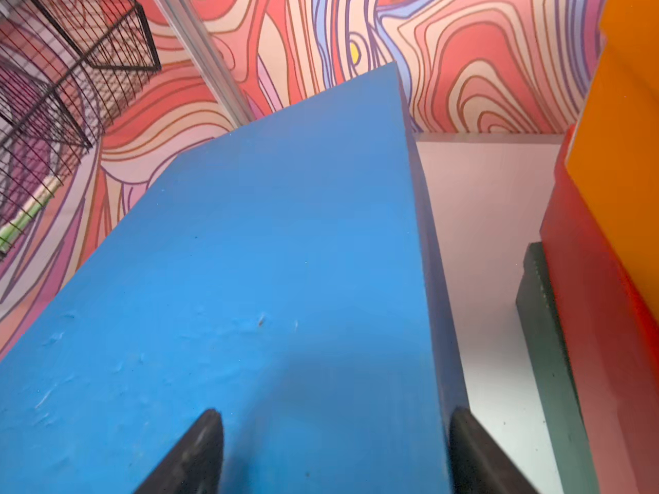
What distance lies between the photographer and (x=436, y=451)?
0.283 ft

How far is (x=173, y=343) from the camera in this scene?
154 millimetres

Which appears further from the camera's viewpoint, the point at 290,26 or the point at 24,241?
the point at 290,26

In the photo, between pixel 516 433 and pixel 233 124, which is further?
pixel 233 124

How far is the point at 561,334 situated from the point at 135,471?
0.899 ft

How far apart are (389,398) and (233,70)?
633mm

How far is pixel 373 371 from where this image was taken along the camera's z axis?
0.107 m

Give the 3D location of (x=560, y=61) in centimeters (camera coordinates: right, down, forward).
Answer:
(28.8, -21.6, 41.0)

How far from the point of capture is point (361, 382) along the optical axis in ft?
0.348

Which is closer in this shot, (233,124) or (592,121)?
(592,121)

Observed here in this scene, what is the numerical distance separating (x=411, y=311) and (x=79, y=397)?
15.1 centimetres

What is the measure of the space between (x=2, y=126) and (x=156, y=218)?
1.013 feet

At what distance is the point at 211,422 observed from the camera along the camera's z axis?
0.301 ft

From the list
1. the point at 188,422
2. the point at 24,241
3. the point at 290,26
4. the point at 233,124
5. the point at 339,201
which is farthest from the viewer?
the point at 233,124

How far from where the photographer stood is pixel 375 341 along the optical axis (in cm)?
11.3

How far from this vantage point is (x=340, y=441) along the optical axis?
9.8 centimetres

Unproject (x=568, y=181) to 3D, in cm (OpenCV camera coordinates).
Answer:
(14.4, -3.7, 20.1)

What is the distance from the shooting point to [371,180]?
16.2 cm

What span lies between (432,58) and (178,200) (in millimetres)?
387

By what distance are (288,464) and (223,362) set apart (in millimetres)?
47

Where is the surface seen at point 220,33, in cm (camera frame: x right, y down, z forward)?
(-17.8, -32.6, 55.4)

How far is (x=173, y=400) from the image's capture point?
0.436 feet

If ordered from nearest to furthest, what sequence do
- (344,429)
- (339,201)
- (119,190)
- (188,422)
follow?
(344,429) < (188,422) < (339,201) < (119,190)
